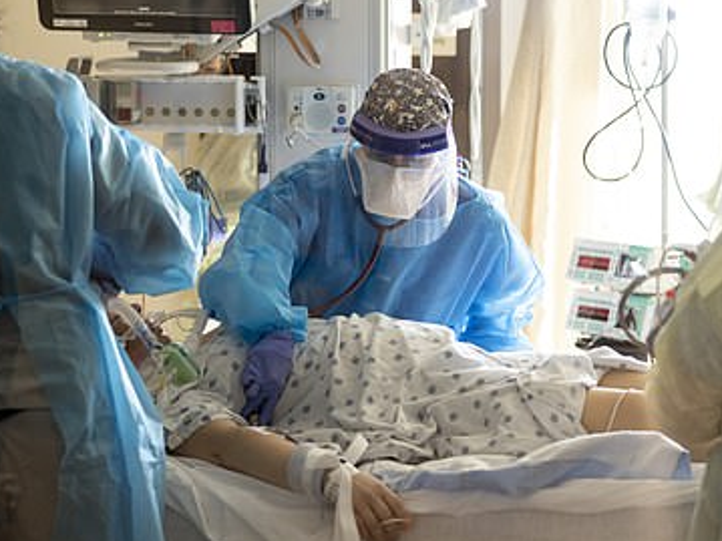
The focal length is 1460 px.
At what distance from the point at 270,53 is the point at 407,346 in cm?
76

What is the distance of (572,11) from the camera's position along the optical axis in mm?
2793

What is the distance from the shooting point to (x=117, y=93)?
86.0 inches

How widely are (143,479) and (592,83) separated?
3.95 ft

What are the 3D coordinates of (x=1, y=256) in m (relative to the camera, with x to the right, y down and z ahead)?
(-0.43, -0.02, 1.74)

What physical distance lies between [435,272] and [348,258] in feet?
0.52

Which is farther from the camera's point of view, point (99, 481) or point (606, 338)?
point (606, 338)

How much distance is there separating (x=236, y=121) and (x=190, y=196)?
0.51 meters

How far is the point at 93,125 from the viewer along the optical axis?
1.84 meters

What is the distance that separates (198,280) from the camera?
2210mm

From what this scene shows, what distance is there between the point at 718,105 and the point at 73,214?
2.58ft

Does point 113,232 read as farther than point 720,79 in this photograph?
Yes

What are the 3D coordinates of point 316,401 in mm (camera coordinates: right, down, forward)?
(-66, 195, 2181)

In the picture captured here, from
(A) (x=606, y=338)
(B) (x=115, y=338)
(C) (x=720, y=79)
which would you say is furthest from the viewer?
(A) (x=606, y=338)

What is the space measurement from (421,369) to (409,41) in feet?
2.95

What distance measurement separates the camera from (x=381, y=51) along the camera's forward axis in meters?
2.73

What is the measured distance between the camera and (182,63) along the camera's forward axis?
8.02ft

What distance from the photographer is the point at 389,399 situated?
219 cm

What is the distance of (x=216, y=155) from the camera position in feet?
8.37

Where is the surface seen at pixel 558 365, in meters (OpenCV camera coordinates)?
(0.30, 0.14, 2.20)

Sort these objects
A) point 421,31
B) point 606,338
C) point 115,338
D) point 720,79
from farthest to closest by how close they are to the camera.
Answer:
point 421,31 → point 606,338 → point 115,338 → point 720,79

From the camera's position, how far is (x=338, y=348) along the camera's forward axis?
2214 millimetres

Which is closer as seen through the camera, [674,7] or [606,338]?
[674,7]
